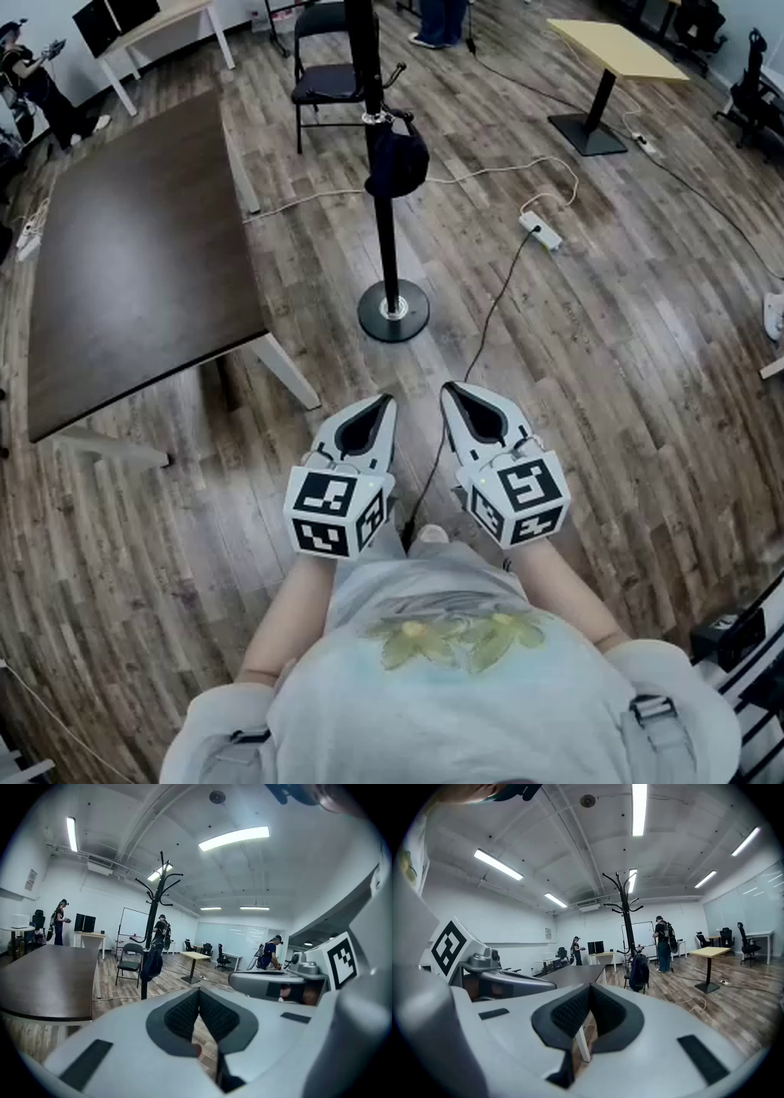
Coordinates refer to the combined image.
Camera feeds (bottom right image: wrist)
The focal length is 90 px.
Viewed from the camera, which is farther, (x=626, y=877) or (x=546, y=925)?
(x=546, y=925)

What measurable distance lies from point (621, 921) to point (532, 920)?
4.005 m

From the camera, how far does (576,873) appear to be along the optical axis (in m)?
2.730

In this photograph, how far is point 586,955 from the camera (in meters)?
4.234

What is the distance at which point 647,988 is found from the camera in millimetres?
1735

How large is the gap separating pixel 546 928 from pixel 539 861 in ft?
10.024

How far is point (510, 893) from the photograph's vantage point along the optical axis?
2466 mm

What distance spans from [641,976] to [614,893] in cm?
361.7

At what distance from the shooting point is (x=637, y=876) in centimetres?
304.9

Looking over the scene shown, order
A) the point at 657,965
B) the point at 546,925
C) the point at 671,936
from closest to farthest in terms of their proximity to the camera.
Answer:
the point at 671,936 < the point at 657,965 < the point at 546,925

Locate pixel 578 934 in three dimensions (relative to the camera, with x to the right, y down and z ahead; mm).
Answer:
(-554, -176, 4662)

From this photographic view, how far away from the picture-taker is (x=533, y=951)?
11.877 feet

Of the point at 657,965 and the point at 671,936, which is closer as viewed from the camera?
the point at 671,936

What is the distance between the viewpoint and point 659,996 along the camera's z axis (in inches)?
51.66

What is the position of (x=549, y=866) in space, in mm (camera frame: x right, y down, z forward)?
(-1174, -2134, 2198)

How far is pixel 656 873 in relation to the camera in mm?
2818

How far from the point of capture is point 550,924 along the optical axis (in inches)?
185.77

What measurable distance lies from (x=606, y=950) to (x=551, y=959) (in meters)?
2.416

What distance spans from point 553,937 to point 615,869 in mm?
4274

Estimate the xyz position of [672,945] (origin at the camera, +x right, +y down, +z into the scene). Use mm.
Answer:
(2449, 188, 2164)

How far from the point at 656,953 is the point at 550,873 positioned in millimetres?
4664

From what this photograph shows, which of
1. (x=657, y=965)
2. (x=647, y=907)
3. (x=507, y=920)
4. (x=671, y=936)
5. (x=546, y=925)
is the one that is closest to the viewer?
(x=671, y=936)
